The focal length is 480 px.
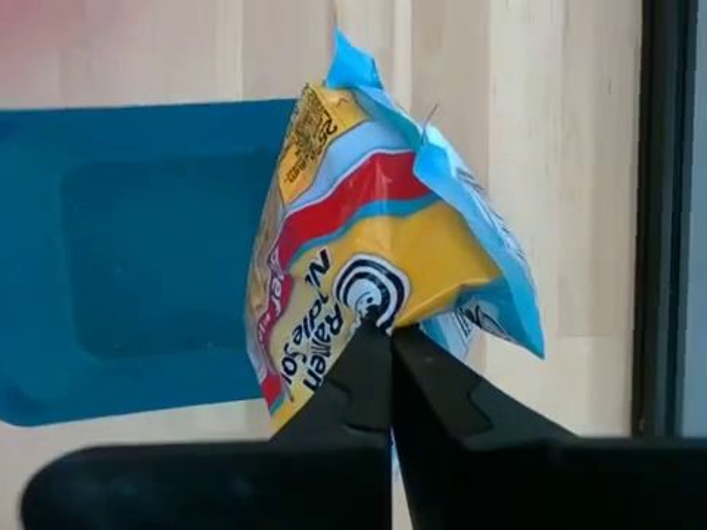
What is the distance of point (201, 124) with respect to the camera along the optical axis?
258 mm

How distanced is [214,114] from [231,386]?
15.0 centimetres

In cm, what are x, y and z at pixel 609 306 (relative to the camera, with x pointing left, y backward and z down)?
(-16.1, -30.1, 2.6)

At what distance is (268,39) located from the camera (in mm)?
261

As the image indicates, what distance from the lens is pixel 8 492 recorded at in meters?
0.253

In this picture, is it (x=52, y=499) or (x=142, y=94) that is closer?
(x=52, y=499)

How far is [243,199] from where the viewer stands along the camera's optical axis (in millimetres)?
263

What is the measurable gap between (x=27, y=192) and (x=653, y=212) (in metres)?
0.356

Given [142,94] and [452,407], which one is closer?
[452,407]

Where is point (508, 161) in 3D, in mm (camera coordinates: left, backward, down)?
(-92, -286, -62)

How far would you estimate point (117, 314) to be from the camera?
0.839 feet

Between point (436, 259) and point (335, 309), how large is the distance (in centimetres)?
2.6

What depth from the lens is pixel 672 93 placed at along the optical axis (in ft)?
0.935

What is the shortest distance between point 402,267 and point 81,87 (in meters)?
0.231

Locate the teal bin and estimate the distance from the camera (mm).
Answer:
(100,264), 253 mm

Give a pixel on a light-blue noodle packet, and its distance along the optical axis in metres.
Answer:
(373, 242), 0.104 metres

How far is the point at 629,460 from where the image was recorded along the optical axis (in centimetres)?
3.6

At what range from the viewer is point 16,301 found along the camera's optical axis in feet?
0.814

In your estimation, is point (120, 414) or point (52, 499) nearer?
point (52, 499)
